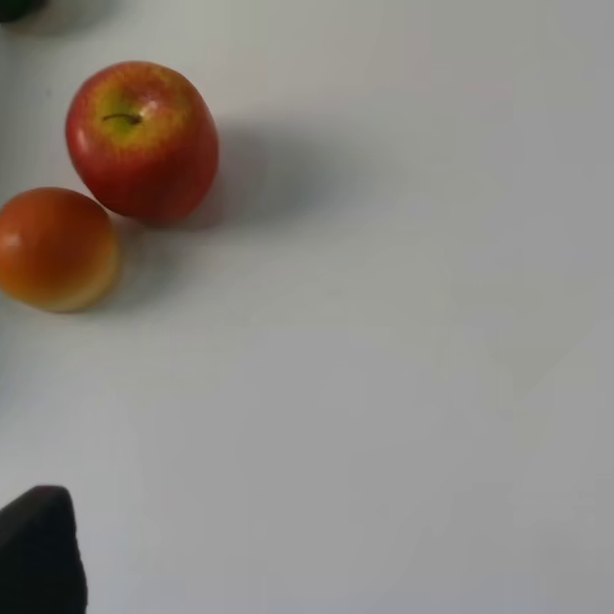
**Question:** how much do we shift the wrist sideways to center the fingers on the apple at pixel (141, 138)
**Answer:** Left 10 centimetres.

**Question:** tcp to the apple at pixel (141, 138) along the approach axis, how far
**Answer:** 31 centimetres.

